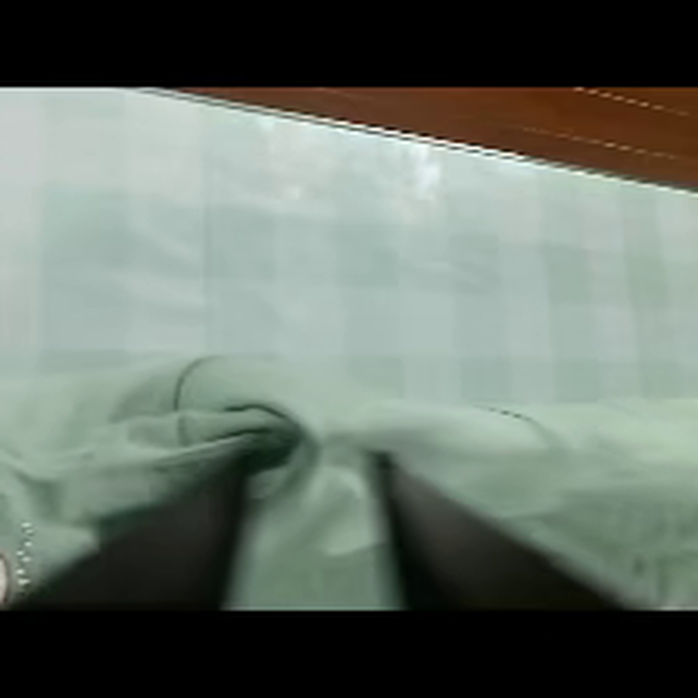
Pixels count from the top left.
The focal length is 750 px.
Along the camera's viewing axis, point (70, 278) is 0.339 metres out.
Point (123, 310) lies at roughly 0.348 metres from the camera.
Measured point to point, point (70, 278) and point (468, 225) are 0.235 metres apart.
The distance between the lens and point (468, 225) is 0.451 metres.
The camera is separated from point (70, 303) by 0.337 metres.
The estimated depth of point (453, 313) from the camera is 0.440 metres.
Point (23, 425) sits 0.318 metres from the camera.
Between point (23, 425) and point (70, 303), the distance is 0.058 metres.
